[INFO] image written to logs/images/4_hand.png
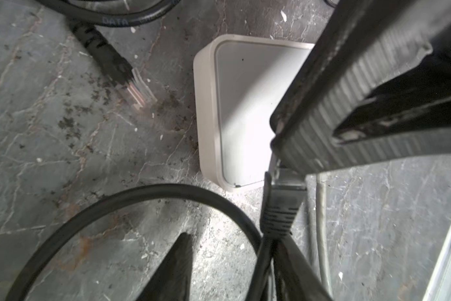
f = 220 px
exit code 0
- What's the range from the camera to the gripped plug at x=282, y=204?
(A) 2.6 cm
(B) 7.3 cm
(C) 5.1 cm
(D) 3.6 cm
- B
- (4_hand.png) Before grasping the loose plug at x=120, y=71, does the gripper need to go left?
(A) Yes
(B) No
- A
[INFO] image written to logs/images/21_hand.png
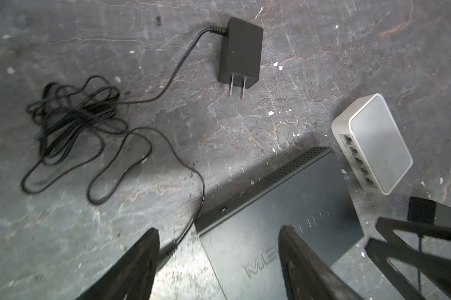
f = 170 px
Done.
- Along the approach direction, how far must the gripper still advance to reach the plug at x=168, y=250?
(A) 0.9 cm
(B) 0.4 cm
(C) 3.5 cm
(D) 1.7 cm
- C
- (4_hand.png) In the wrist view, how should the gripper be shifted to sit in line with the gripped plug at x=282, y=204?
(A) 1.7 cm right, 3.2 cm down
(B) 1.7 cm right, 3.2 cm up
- B
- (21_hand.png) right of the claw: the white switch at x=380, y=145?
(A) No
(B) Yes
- B
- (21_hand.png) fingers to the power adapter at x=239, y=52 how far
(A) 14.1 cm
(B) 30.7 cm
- A
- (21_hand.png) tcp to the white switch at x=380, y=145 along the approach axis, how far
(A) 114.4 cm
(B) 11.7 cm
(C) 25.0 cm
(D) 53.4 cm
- B
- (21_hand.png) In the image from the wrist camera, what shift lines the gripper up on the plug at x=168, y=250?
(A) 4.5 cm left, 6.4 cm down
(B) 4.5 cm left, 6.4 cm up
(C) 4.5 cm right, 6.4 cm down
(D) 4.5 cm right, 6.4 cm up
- A
